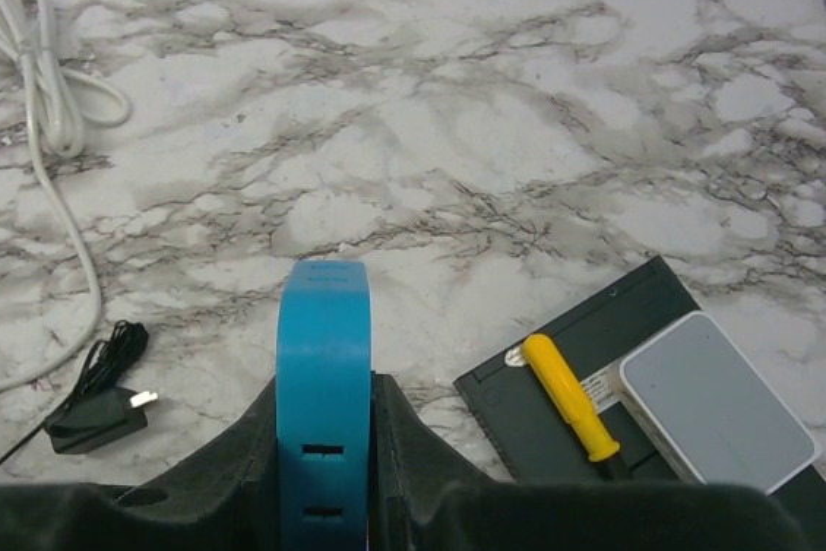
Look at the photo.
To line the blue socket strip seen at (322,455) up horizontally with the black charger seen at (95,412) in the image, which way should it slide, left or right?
Left
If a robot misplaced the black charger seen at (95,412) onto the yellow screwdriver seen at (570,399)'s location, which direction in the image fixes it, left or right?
Left
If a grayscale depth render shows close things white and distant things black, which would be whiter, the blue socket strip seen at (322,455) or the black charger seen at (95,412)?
The blue socket strip
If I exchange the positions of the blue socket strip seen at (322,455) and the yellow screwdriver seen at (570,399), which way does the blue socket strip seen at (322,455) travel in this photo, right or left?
Right
